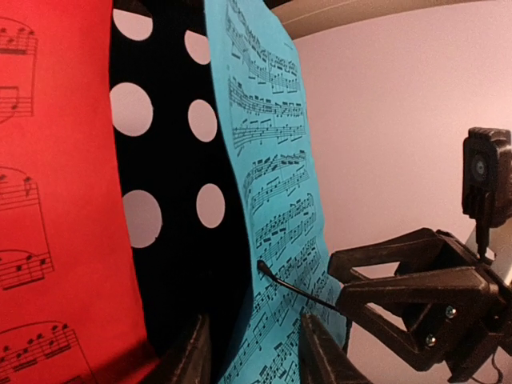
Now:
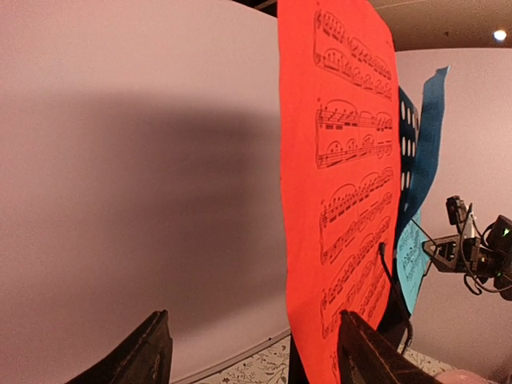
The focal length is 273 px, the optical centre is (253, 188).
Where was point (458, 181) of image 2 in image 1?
[400, 182]
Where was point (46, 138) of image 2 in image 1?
out of view
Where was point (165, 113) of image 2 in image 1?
out of view
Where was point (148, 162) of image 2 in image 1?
out of view
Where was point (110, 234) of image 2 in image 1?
out of view
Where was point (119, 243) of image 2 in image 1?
out of view
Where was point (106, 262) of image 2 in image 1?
out of view
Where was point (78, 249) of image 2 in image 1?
out of view
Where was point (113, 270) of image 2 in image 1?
out of view
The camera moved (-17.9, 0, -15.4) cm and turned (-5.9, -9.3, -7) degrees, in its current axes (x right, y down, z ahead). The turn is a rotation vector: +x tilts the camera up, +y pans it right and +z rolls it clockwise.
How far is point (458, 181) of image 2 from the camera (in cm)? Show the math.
In image 1: (400, 182)
Lens distortion: too large to triangulate
Estimated depth: about 62.2 cm
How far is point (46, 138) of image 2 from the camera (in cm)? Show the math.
In image 1: out of view, so can't triangulate
Estimated depth: about 35.8 cm
